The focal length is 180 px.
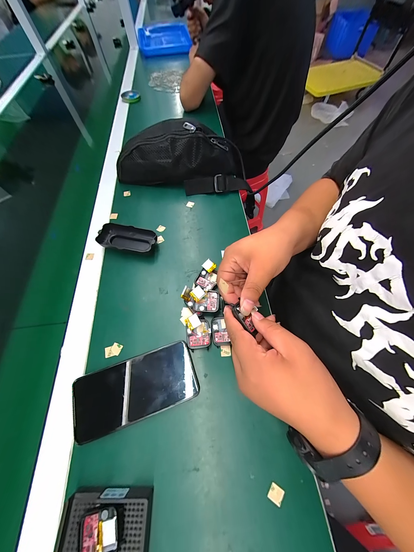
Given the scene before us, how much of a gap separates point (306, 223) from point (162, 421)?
34.2cm

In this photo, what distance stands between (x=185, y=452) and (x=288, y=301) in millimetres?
263

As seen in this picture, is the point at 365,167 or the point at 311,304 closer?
the point at 365,167

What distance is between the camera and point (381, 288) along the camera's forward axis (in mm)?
183

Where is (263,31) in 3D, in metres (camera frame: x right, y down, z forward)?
(0.166, -0.725, 0.547)

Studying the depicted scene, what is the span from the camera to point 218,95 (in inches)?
24.06

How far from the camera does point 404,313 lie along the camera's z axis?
161mm

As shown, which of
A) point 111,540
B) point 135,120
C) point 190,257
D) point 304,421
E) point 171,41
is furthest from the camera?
point 171,41

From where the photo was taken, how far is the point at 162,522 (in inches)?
8.13

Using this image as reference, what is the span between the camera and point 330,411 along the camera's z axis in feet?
0.522

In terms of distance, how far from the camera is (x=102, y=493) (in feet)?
0.685

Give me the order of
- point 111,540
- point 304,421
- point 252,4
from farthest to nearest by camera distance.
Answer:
point 252,4 → point 111,540 → point 304,421

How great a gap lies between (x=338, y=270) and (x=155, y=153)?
0.417 m

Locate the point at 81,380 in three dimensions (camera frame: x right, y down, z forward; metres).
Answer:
(-0.174, 0.145, 0.257)

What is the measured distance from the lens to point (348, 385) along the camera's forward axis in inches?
8.48

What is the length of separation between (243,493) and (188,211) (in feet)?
1.501

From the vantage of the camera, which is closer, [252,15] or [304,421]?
[304,421]

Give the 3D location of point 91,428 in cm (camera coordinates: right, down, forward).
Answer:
(-14.6, 19.3, 23.3)

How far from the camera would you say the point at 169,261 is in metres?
0.359

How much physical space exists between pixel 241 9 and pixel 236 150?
0.398m

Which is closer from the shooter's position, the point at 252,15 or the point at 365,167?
the point at 365,167

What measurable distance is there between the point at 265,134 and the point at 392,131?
2.053ft

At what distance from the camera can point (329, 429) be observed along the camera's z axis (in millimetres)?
159
